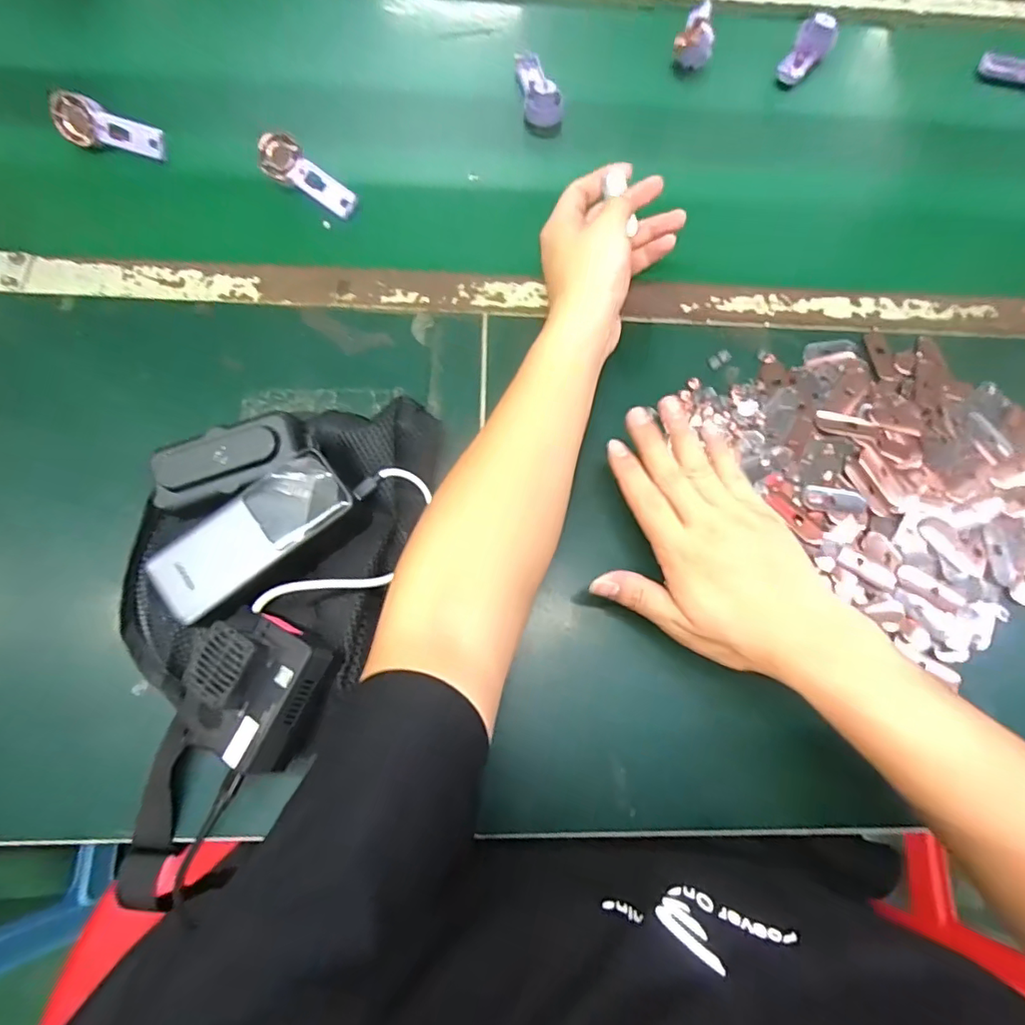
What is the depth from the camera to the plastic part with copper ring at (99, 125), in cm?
50.1
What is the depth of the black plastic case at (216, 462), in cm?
37.0
